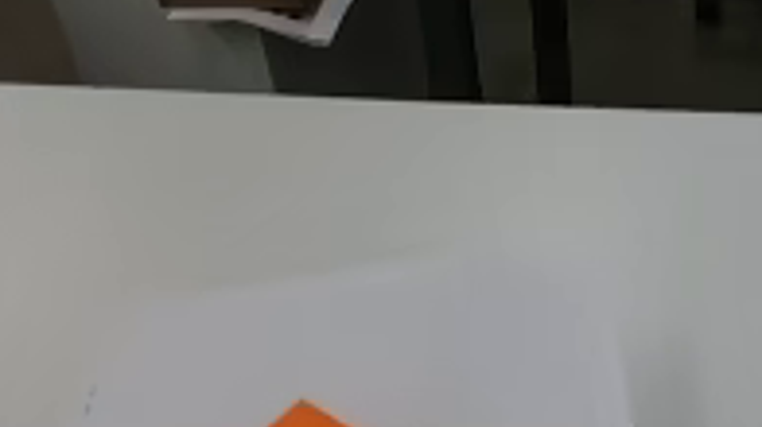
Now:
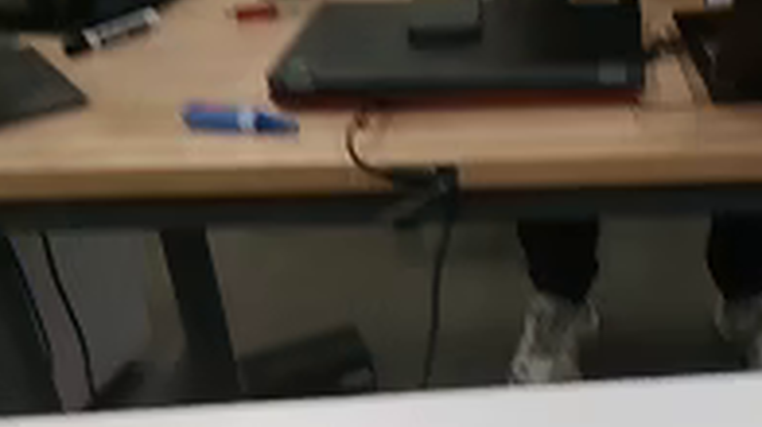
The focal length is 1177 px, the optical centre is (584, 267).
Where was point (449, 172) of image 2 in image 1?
out of view
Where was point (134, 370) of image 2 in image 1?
hidden
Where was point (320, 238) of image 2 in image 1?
[627, 22]
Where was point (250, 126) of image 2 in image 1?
out of view
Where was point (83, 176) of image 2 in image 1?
out of view
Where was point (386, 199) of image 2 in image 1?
out of view
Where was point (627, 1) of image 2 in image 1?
out of view
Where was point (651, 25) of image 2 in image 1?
out of view
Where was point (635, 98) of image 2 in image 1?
out of view
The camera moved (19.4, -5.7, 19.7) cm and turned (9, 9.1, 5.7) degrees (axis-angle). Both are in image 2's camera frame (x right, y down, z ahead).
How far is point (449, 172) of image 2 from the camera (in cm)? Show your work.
Same point in image 1: out of view, so can't triangulate
Depth by eye: about 106.1 cm
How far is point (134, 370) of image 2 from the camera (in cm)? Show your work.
Same point in image 1: hidden, so can't triangulate
Depth by eye: about 204.8 cm
